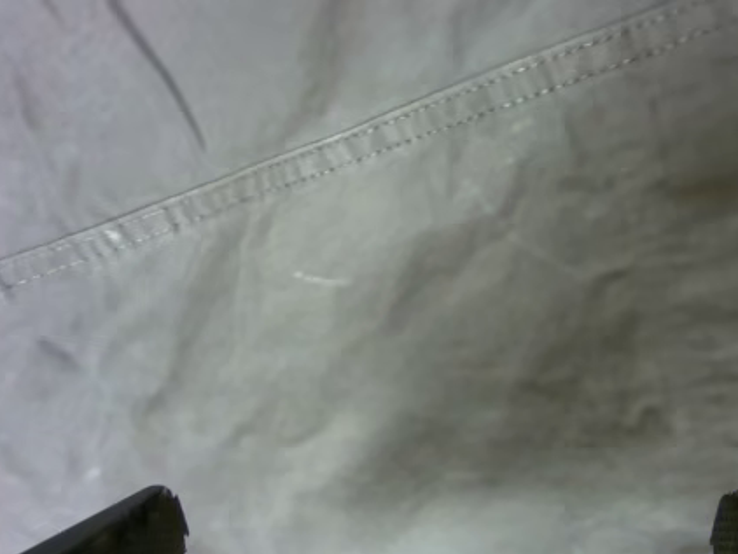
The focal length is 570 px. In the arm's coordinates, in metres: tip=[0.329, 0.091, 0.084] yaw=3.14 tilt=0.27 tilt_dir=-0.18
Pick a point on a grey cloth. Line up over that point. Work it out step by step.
Grey cloth: at (555, 308)
Where the gripper would land: (528, 316)
Error right in the image ≈ 0.008 m
Error up in the image ≈ 0.003 m
Image right, in the arm's axes = (cos(yaw), sin(yaw)) = (cos(3.14), sin(3.14)) = (-1.000, 0.002)
Image up, in the arm's axes = (-sin(yaw), cos(yaw)) = (-0.002, -1.000)
Move = error right · image right + error up · image up = 0.008 · (-1.000, 0.002) + 0.003 · (-0.002, -1.000) = (-0.008, -0.003) m
Goal = tip + move = (0.329, 0.091) + (-0.008, -0.003) = (0.321, 0.088) m
Length of the move = √((-0.008)² + (-0.003)²) = 0.009 m
Lined up to begin with (within 0.02 m)? 0.009 < 0.02, so yes
